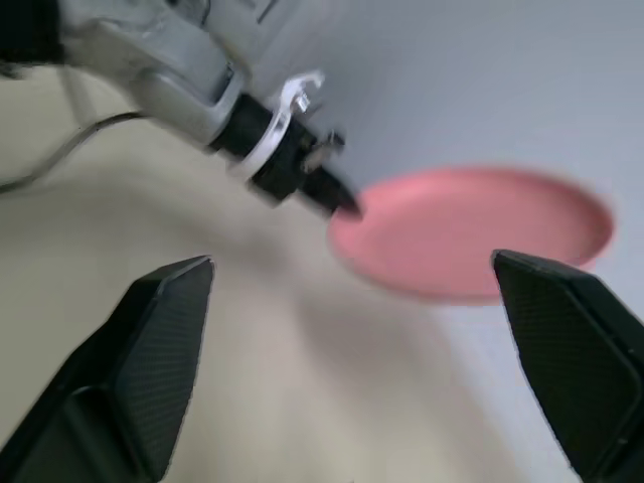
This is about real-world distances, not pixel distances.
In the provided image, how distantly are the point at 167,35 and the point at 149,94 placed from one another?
3.7cm

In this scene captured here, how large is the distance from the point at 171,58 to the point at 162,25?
20 millimetres

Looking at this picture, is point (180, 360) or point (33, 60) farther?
point (33, 60)

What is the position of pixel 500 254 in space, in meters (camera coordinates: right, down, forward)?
(0.046, 0.003, 0.099)

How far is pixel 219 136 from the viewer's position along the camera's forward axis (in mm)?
282

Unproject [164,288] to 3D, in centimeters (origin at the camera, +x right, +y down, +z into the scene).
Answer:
(-2.8, 0.9, 7.3)

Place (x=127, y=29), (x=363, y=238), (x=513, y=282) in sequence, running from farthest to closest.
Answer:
(x=363, y=238), (x=127, y=29), (x=513, y=282)

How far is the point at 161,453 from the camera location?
0.069m

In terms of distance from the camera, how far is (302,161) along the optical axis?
12.13 inches

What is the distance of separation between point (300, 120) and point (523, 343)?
25.9 centimetres

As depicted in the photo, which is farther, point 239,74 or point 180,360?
point 239,74

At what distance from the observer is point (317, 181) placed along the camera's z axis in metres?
0.326

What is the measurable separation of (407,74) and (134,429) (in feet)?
3.023

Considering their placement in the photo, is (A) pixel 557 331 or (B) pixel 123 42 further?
(B) pixel 123 42

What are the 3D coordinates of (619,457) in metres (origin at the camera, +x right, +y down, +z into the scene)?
(0.047, 0.034, 0.061)

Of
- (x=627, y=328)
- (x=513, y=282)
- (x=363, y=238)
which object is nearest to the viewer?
(x=627, y=328)

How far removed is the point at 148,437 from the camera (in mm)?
65

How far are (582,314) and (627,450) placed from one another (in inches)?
0.82

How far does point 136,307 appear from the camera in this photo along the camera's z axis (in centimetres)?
6.8

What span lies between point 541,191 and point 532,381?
0.309 meters

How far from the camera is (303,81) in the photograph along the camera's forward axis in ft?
1.066

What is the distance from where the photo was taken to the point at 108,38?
0.230 metres

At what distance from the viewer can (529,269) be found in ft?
0.277
